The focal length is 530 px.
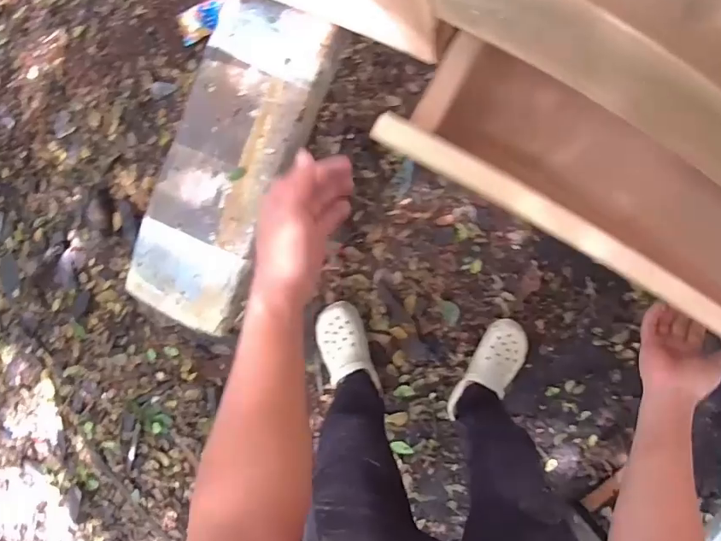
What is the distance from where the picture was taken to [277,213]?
0.47 metres

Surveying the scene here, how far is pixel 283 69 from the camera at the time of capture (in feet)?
2.55

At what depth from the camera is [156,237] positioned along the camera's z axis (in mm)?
859

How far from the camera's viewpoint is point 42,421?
4.516 feet

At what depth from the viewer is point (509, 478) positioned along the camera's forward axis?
0.68 meters

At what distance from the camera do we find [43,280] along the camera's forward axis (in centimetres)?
129.3

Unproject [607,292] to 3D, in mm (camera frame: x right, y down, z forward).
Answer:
(590, 52, 1162)

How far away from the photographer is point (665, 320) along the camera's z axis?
1.852 ft

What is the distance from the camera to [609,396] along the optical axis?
120.2 centimetres

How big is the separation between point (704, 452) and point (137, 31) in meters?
1.87

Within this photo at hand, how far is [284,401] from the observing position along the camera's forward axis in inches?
16.95

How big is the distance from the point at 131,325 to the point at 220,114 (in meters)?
0.72

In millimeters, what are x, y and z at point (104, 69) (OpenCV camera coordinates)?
(-681, -526, 1192)

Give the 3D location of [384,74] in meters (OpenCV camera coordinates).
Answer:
(0.048, -0.427, 1.088)

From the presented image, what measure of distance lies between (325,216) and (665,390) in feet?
1.35
